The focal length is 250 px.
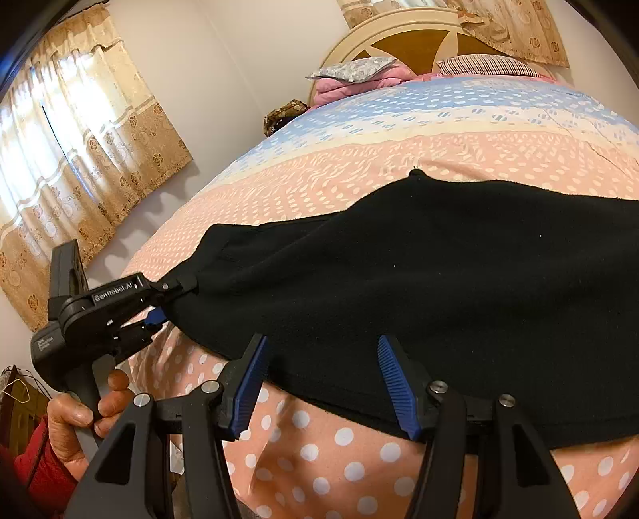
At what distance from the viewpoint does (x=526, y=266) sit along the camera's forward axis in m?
0.100

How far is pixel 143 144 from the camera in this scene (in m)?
1.044

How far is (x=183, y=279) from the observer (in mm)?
211

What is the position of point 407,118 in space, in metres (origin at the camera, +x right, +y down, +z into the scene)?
(0.170, -0.313, 0.402)

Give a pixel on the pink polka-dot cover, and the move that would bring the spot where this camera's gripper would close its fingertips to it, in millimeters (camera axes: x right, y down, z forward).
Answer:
(320, 459), offset (-2, 49, -38)

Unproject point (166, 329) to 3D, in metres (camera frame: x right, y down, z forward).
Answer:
(-0.170, 0.060, 0.224)

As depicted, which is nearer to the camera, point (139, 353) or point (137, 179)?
point (139, 353)

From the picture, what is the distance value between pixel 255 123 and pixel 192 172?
2.459 ft

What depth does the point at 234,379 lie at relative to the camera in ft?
0.260

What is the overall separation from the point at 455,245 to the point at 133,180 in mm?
1607

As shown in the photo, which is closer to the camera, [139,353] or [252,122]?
[139,353]

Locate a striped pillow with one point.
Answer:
[487,66]

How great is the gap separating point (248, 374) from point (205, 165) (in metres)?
1.797

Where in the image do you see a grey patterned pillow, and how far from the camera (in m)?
(352, 71), 0.958 m

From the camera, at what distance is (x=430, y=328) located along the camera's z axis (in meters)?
0.111

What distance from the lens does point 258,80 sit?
1.554m

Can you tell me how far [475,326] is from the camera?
101 mm

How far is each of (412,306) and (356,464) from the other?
82 millimetres

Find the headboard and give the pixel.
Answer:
(399, 36)

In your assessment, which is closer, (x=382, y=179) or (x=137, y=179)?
(x=382, y=179)

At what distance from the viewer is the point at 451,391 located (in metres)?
0.067
